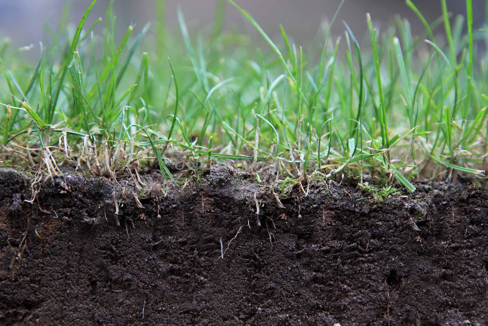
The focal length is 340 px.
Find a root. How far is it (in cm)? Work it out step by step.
Position in the image: (17, 254)
Edges: (12, 279), (25, 230)
Span in the image = √((25 - 12)² + (279 - 230)²) = 51 px
Actual span ≈ 1.8 cm
Distance from the camera = focal length · actual span / span in the image = 340 · 1.8 / 51 = 12.0 cm
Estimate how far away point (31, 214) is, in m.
0.122
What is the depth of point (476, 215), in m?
0.134
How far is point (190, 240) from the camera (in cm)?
12.9
